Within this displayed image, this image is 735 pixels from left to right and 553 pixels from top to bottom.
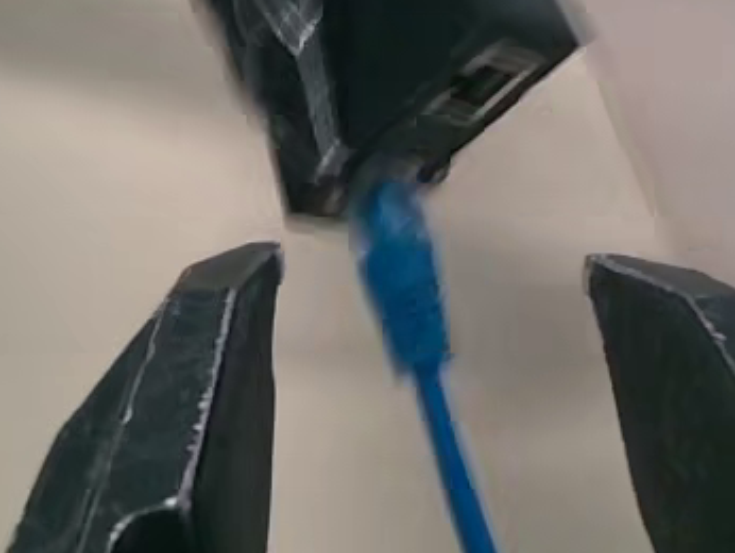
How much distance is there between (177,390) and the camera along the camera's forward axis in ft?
0.22

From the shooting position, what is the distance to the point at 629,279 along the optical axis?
0.297 feet

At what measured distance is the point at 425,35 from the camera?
11.3 centimetres

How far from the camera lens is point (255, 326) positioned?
0.08m

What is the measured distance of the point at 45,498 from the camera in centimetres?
6.3

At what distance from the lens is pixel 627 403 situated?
0.302 ft

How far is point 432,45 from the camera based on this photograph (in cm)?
11.2

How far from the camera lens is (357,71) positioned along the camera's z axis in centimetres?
12.0
